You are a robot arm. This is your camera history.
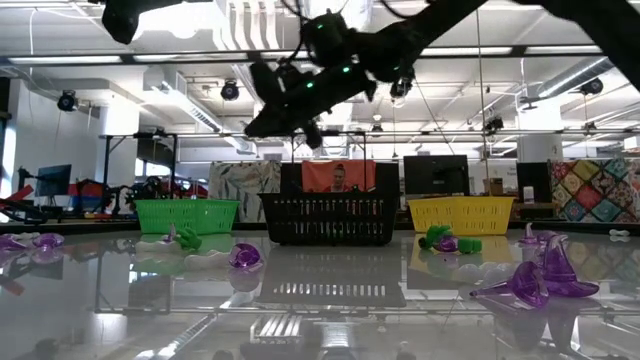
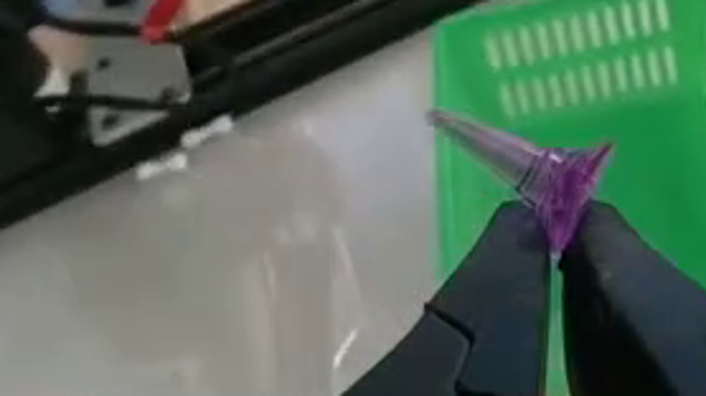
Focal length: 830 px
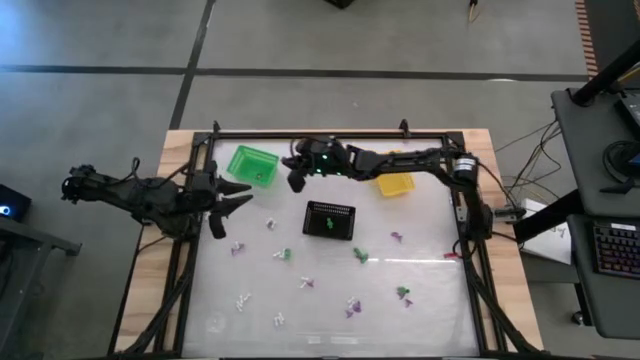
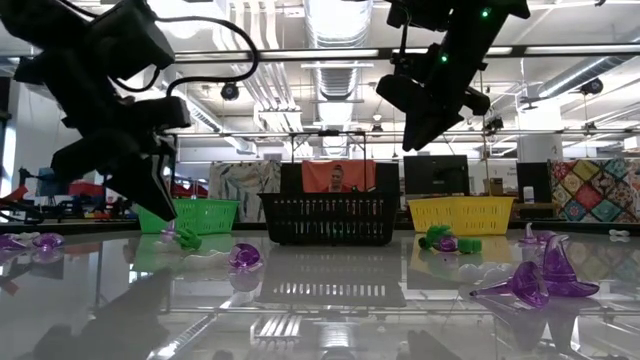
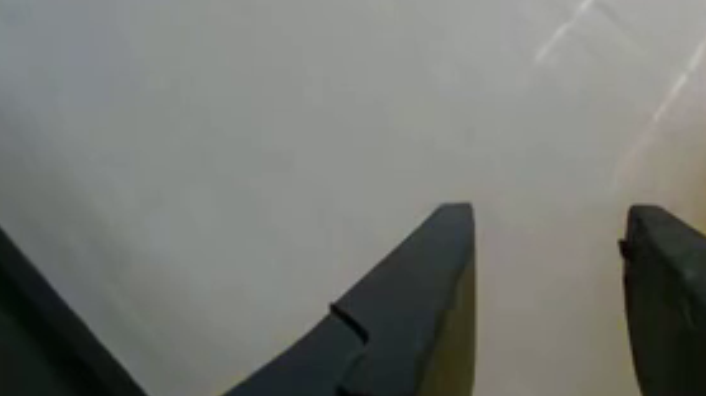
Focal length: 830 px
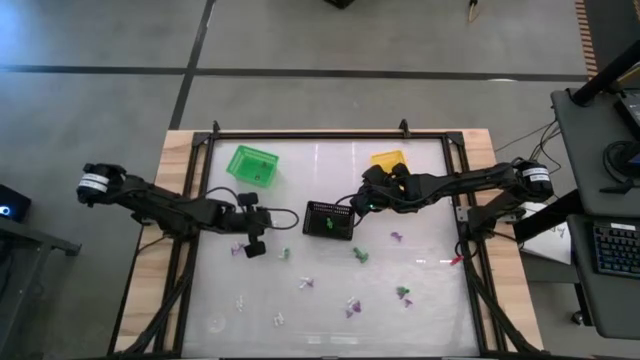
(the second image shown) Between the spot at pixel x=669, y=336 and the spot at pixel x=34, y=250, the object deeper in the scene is the spot at pixel x=34, y=250.
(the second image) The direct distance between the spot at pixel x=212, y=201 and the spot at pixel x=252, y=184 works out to 20 mm.
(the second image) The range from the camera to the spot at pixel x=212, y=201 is 397 mm.
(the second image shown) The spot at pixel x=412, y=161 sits 367 mm from the camera.
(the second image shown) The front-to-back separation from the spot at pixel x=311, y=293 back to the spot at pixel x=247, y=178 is 58 mm.
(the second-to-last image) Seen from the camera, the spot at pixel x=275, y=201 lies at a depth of 243 mm.
